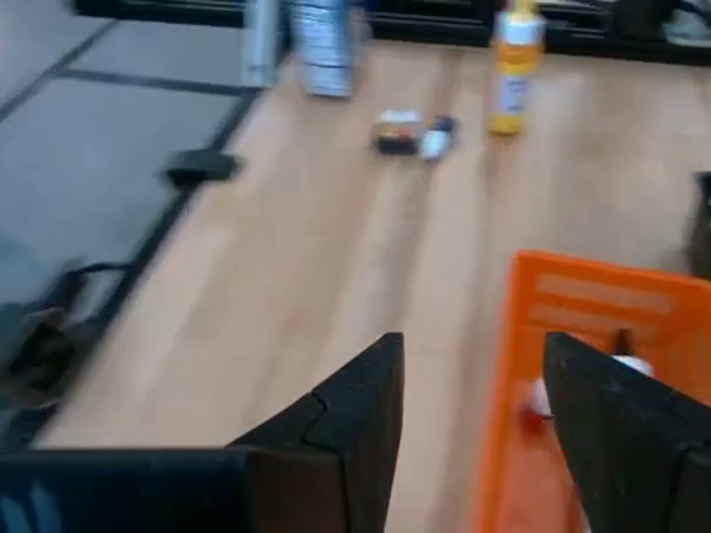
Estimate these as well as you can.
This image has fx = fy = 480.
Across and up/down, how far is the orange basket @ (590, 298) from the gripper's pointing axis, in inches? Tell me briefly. Go 3.3 inches to the right and 2.3 inches down.
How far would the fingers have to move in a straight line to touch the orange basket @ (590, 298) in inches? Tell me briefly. 7.4 inches in a straight line.
